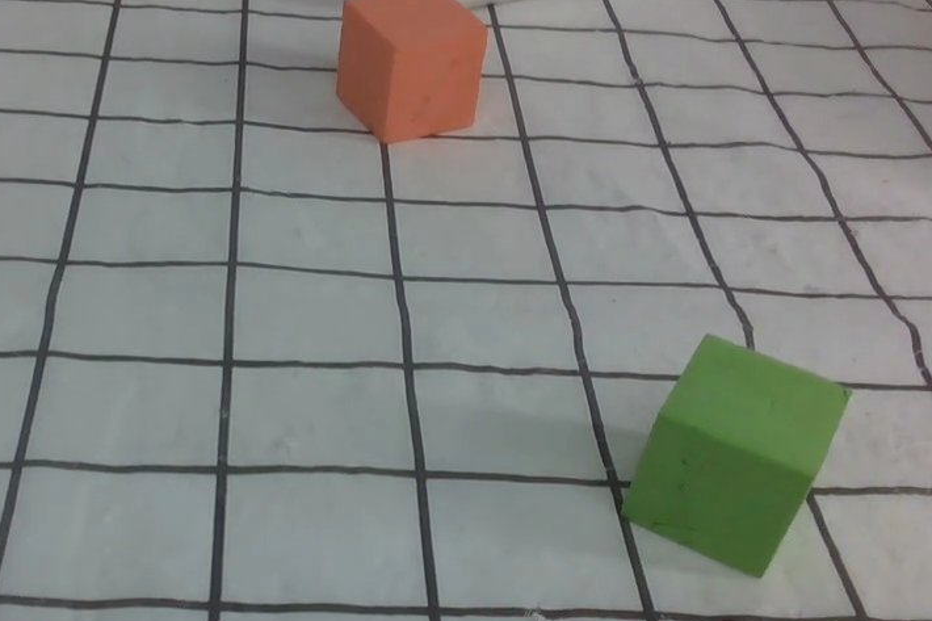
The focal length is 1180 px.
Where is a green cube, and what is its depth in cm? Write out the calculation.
Location: (733, 457)
Edge pixels: (692, 548), (775, 359)
Apparent size = √((775 − 692)² + (548 − 359)²) = 206 px
Real size ≈ 4.7 cm
Distance from the camera = focal length × real size ÷ apparent size = 1180 × 4.7 ÷ 206 = 26.9 cm
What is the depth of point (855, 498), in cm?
29.1
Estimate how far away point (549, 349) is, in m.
0.32
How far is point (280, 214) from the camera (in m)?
0.36
